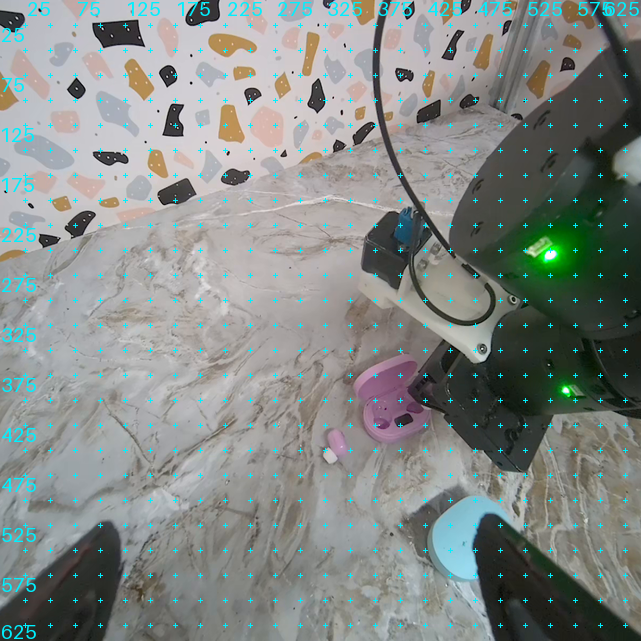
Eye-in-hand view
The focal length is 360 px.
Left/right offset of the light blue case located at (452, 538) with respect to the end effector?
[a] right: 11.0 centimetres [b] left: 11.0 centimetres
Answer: a
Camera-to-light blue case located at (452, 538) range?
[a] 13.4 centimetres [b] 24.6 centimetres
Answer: b
